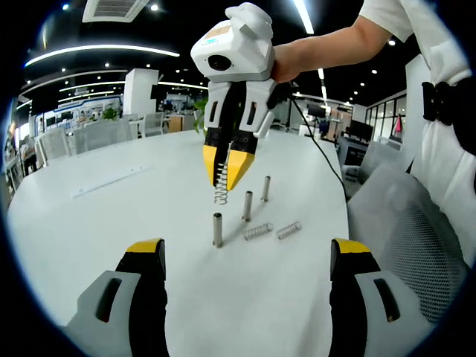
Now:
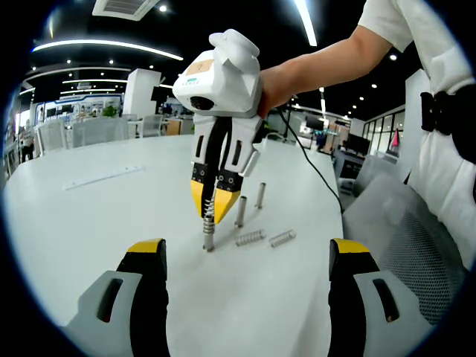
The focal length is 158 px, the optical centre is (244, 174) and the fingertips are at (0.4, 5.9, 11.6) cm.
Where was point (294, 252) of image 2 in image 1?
[300, 245]
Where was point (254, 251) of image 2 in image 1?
[261, 245]
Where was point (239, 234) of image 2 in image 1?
[246, 228]
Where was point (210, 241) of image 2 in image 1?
[219, 236]
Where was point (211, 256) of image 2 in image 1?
[219, 252]
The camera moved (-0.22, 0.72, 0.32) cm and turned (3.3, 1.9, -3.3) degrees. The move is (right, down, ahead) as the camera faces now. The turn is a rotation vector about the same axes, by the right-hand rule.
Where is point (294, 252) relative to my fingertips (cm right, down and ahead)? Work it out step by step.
Match in image 1: (300, 245)
Lens distortion: too large to triangulate
Estimated depth ≈ 22.4 cm
Right of the camera ≈ 8.1 cm
Down from the camera ≈ 12.7 cm
From the fingertips = (right, down, depth) − fingertips = (8.1, 12.7, 22.4) − (0.4, 5.9, 11.6) = (7.7, 6.8, 10.8) cm
Would the fingertips close on that exact spot? no
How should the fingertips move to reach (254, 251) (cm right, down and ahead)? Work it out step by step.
Match in image 1: (261, 245)
Lens distortion: small
Without the rotation = (261, 245) rotated by (-3.3, -1.9, 3.3) degrees = (252, 257)
Disparity in y = 257 − 251 = 6 px, too small to triangulate
Estimated depth ≈ 21.8 cm
Right of the camera ≈ 1.6 cm
Down from the camera ≈ 11.7 cm
From the fingertips = (right, down, depth) − fingertips = (1.6, 11.7, 21.8) − (0.4, 5.9, 11.6) = (1.2, 5.8, 10.2) cm
Would the fingertips close on that exact spot? no
